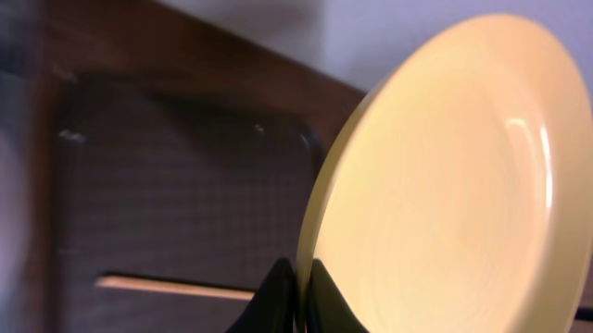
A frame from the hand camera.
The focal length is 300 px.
Q1. i need the depth for the spot at pixel 272,263
(1) 0.227 m (2) 0.823 m (3) 0.536 m (4) 0.349 m
A1. 4

Q2. which of the spot at pixel 82,156 and the spot at pixel 291,183 does the camera see from farther away
(1) the spot at pixel 82,156 (2) the spot at pixel 291,183
A2. 2

Q3. How far is the spot at pixel 182,267 from where the picture was taken?
(1) 0.131 m (2) 0.276 m (3) 0.581 m (4) 1.222 m
A3. 2

Q4. How far does the spot at pixel 432,80 lie from the point of view of this shot?
(1) 0.228 m (2) 0.072 m (3) 0.128 m (4) 0.041 m
A4. 3

Q5. depth of the spot at pixel 556,61
(1) 0.271 m (2) 0.143 m
A5. 2

Q6. What is the distance between the camera and the spot at pixel 557,55?
(1) 0.142 m (2) 0.074 m
A6. 1

